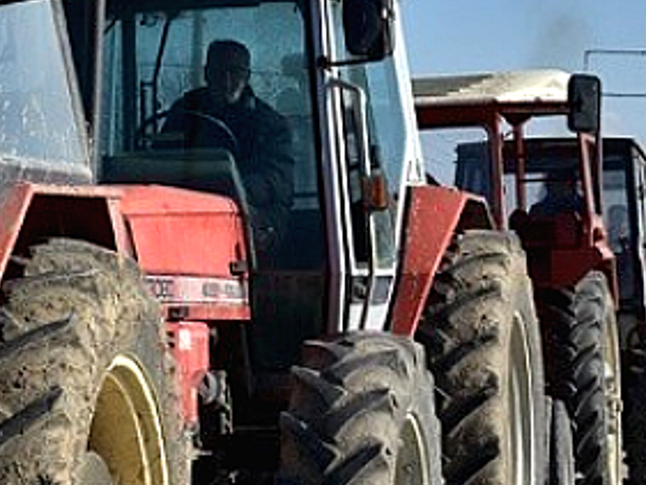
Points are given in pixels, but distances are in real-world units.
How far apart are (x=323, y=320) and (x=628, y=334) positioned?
8.38 metres

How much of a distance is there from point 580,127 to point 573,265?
915mm

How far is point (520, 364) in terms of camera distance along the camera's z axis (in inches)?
453

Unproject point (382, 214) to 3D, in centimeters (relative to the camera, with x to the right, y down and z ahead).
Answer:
(24, -11, 1036)

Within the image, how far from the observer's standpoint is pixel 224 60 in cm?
996

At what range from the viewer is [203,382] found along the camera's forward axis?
8.66 m

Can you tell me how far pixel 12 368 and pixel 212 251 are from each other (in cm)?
291

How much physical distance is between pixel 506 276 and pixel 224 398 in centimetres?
189

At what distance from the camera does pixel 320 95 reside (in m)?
9.89

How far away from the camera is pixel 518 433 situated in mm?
11591

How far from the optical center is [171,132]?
32.4ft

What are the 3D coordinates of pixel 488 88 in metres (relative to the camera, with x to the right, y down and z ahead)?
(1.03, -0.96, 15.91)

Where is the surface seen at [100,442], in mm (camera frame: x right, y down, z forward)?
(-589, 531, 6658)

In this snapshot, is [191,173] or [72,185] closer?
[72,185]

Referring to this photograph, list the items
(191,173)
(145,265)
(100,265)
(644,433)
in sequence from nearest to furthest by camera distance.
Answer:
(100,265)
(145,265)
(191,173)
(644,433)

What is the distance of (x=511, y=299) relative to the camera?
10616 millimetres

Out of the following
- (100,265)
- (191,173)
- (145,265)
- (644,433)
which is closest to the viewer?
(100,265)

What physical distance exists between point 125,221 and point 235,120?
2822mm

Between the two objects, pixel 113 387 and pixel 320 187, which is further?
pixel 320 187

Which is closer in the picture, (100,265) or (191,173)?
(100,265)

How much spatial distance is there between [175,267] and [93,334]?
214 centimetres

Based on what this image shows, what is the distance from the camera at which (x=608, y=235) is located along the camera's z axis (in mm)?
18579

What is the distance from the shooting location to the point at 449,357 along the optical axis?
10.3 meters
